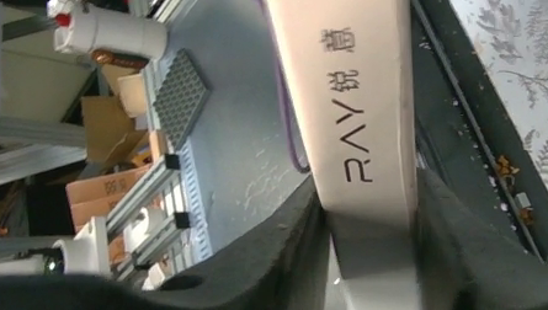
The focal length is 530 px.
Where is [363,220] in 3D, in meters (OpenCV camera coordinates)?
(0.021, 0.015, 0.121)

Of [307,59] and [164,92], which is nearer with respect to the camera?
[307,59]

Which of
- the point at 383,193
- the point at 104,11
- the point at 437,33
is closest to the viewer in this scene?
the point at 383,193

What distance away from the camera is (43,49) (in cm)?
314.9

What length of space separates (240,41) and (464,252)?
2.531 ft

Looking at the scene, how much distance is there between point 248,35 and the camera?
31.96 inches

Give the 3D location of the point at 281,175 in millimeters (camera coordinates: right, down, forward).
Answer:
(12, 26, 714)

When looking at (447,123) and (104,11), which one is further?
(104,11)

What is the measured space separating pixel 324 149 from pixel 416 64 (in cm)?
47.2

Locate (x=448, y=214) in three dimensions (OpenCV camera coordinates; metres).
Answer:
(0.035, 0.012, 0.102)

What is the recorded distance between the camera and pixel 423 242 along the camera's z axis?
0.367 feet

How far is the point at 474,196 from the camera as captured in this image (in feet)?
1.572

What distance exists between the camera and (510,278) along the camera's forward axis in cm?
7.1

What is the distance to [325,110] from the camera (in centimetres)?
10.0

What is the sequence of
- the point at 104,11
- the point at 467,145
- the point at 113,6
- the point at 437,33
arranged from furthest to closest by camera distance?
the point at 113,6 → the point at 104,11 → the point at 437,33 → the point at 467,145

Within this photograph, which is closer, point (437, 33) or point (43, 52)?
point (437, 33)

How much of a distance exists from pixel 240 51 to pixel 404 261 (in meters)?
0.719

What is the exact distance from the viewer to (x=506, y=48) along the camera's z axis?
46.3 centimetres

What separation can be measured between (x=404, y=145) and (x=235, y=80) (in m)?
0.734

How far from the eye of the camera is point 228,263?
87mm

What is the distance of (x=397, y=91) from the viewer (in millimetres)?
94

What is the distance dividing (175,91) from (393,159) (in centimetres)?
87.7

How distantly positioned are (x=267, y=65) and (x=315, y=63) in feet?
2.225
